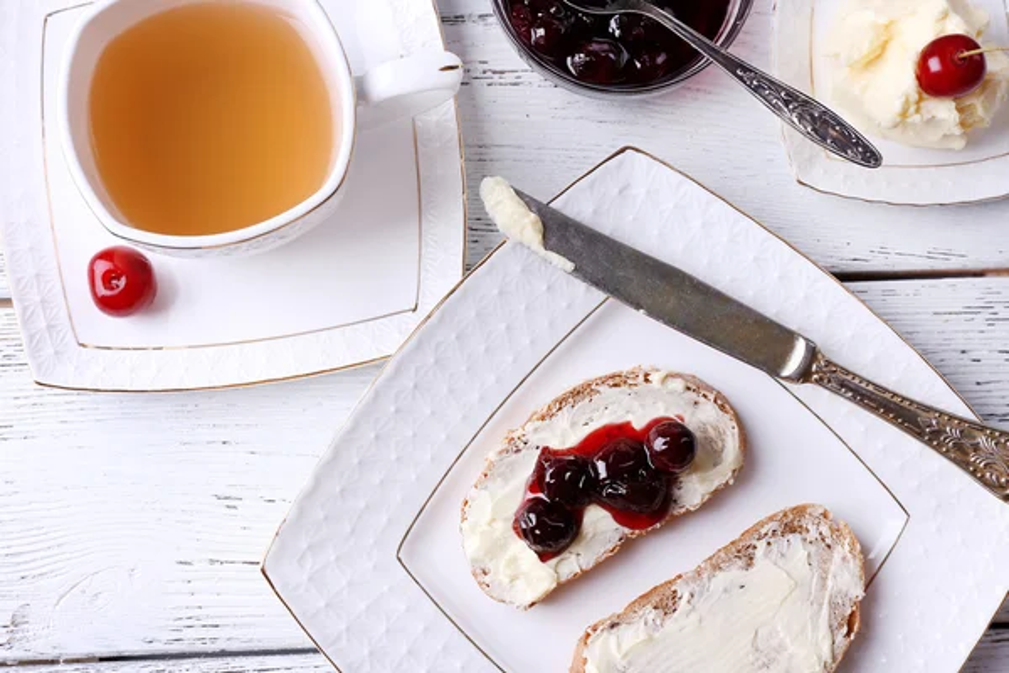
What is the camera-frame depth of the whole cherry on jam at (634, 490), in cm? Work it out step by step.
Opposite edges: (598, 497), (670, 491)
Real span across the line of sight ≈ 2.3 cm
Span in the image = √((670 − 598)² + (497 − 491)²) = 72 px
Focal length ≈ 1930 px
Depth = focal length × real span / span in the image = 1930 × 2.3 / 72 = 61.7 cm
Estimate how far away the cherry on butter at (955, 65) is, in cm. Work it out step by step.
Opposite edges: (915, 65), (986, 65)
Real span across the line of sight ≈ 2.2 cm
Span in the image = 986 − 915 = 71 px
Depth = focal length × real span / span in the image = 1930 × 2.2 / 71 = 59.8 cm
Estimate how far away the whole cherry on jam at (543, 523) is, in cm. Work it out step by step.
Opposite edges: (515, 515), (575, 539)
Real span across the line of sight ≈ 2.0 cm
Span in the image = √((575 − 515)² + (539 − 515)²) = 65 px
Depth = focal length × real span / span in the image = 1930 × 2.0 / 65 = 59.4 cm
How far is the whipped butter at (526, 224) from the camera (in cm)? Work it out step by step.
Opposite edges: (483, 178), (569, 272)
Real span across the line of sight ≈ 4.1 cm
Span in the image = √((569 − 483)² + (272 − 178)²) = 127 px
Depth = focal length × real span / span in the image = 1930 × 4.1 / 127 = 62.3 cm
